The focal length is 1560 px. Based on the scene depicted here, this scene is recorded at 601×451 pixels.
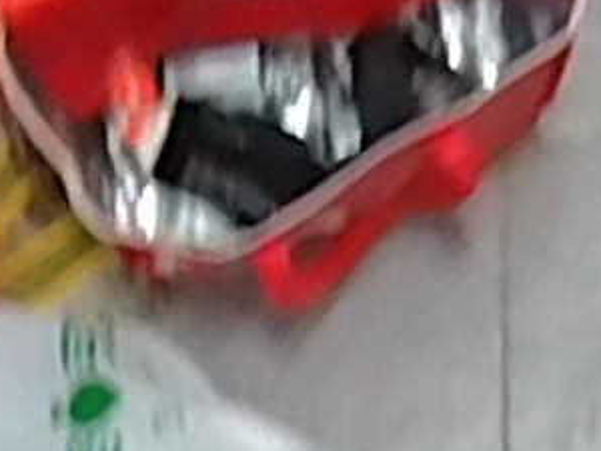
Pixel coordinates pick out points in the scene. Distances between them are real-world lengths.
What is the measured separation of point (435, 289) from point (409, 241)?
54 millimetres

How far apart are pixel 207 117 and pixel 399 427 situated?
0.329 metres

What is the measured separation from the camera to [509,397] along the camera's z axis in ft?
4.502

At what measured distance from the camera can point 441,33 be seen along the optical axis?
1.472m

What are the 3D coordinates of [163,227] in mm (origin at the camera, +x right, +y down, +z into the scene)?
(-122, 2, 1401)

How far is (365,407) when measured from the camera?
1401 mm

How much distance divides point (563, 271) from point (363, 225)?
18.7cm

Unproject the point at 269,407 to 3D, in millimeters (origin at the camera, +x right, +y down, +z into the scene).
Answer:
(-28, 164, 1421)

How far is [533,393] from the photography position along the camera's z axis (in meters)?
1.370

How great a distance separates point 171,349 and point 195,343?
2.64 inches

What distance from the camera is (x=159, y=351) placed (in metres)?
1.359

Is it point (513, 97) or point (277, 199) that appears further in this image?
point (277, 199)

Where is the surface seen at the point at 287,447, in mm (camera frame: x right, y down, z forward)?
(-10, 180, 1278)

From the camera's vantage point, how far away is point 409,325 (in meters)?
1.416

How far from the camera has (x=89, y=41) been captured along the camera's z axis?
4.291ft

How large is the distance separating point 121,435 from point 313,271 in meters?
0.228

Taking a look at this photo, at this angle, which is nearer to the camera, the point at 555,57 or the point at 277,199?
the point at 555,57

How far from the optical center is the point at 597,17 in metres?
1.513

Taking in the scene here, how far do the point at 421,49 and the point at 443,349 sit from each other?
0.280 metres

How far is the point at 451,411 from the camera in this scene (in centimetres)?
138.0
